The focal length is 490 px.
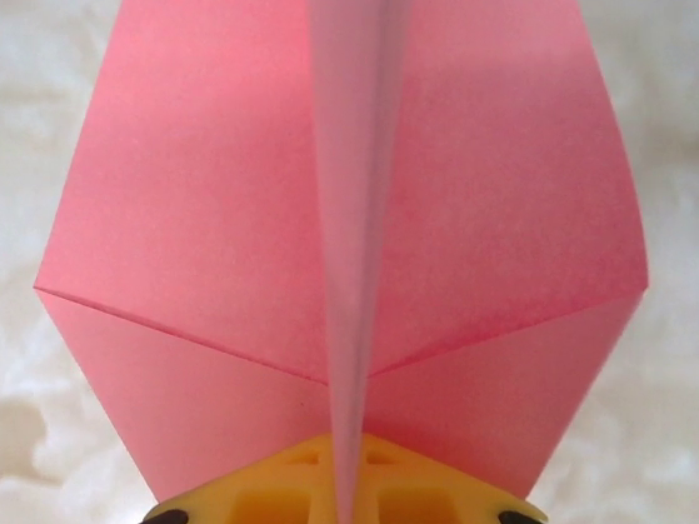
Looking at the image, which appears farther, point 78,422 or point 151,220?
point 78,422

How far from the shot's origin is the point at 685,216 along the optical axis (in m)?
0.133

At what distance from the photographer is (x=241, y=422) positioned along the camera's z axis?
0.101 metres

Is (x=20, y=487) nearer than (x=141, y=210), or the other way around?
(x=141, y=210)

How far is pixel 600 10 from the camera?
132 mm

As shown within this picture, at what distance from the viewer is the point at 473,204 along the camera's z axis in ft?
0.352

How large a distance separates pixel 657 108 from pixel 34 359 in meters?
0.189

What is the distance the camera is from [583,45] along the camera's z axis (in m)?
0.125

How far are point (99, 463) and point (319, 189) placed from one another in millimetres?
107

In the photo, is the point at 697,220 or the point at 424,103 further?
the point at 697,220

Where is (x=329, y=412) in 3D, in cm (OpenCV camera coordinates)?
(-0.4, 3.0, 9.9)

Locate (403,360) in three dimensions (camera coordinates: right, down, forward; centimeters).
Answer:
(1.1, 2.0, 10.0)

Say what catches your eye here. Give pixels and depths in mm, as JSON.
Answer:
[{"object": "paper plane", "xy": [194, 216], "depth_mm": 106}]

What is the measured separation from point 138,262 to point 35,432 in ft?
0.261

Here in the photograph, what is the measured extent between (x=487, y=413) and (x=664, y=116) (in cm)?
9.5

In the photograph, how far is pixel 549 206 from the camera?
4.38 inches

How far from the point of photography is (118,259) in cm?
10.5

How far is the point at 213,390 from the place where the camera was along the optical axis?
0.102m
